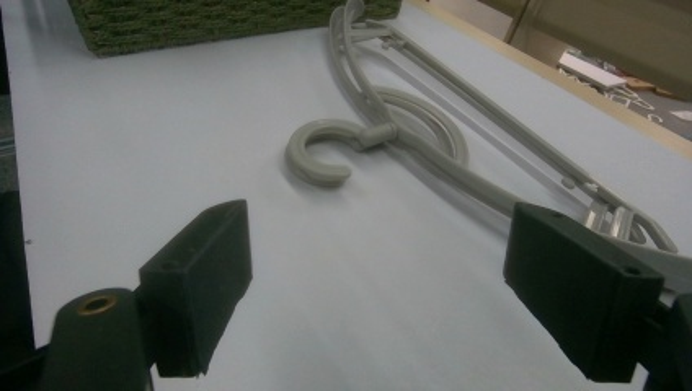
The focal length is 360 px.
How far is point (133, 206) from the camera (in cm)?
21.8
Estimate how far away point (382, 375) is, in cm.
16.8
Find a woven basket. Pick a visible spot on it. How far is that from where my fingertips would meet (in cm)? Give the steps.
Where the fingertips would meet: pixel (373, 216), depth ≈ 11.2 cm
Woven basket: pixel (126, 26), depth ≈ 32.6 cm
Ahead = object depth − fingertip depth = 32.6 − 11.2 = 21.4 cm
Right of the fingertips ≈ -21.2 cm
Down from the fingertips ≈ -16.3 cm
Straight-line distance = √(ahead² + right² + down²) = √(21.4² + (-21.2)² + (-16.3)²) = 34.3 cm
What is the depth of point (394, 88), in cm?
35.8
